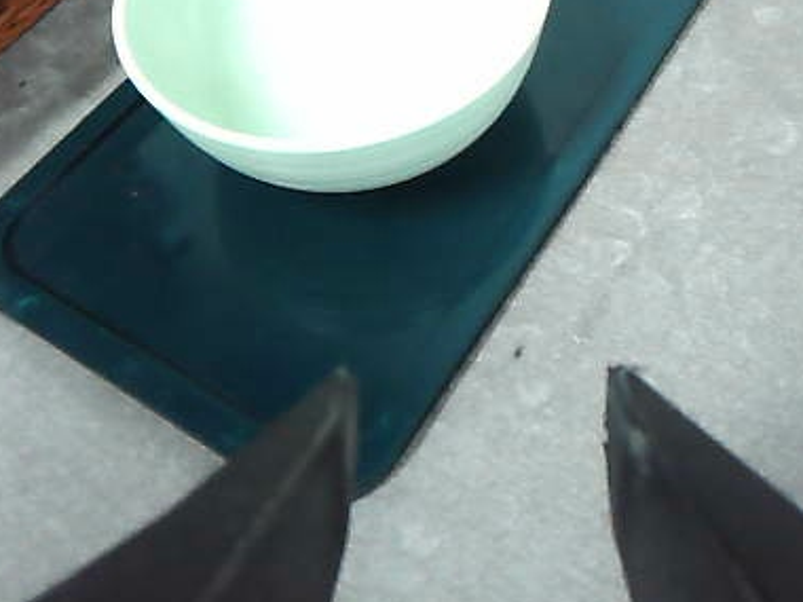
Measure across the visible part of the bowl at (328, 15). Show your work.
Actual size ≈ 12.6 cm
Opposite edges: (113, 15), (546, 15)
Apparent size = 546 − 113 = 433 px
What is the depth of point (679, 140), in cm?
32.6
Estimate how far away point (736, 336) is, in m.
0.284
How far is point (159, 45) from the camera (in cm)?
29.1
